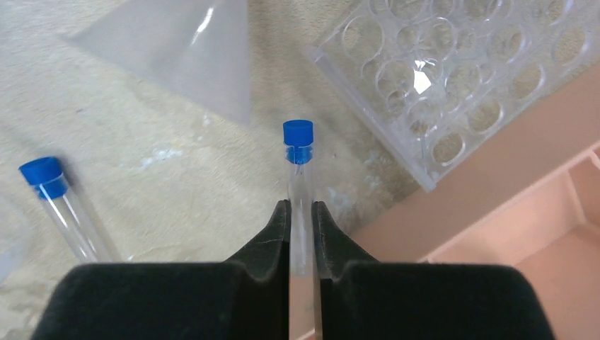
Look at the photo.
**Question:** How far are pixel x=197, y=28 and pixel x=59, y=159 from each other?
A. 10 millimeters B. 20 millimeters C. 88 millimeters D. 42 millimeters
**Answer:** C

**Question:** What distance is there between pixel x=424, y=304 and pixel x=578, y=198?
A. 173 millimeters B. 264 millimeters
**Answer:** A

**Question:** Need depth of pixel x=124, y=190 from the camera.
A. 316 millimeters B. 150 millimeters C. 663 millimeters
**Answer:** B

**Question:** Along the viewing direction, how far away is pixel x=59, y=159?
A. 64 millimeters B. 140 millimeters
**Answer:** B

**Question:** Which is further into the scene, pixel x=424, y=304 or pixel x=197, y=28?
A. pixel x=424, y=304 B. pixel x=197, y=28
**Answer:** B

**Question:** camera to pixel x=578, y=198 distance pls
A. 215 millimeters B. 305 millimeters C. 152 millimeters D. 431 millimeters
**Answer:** C

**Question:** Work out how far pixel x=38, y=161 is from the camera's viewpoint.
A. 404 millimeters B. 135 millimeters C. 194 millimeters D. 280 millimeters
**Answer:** B

